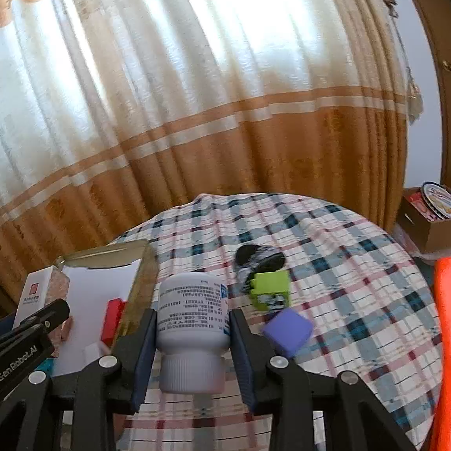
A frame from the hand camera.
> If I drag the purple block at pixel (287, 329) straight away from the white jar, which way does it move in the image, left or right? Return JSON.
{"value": "right"}
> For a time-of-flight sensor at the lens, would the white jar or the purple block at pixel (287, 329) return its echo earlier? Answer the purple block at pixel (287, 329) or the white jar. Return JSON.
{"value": "the white jar"}
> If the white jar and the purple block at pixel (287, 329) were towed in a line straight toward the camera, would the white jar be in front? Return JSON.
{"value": "yes"}
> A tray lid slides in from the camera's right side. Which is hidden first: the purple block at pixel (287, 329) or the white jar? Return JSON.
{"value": "the purple block"}
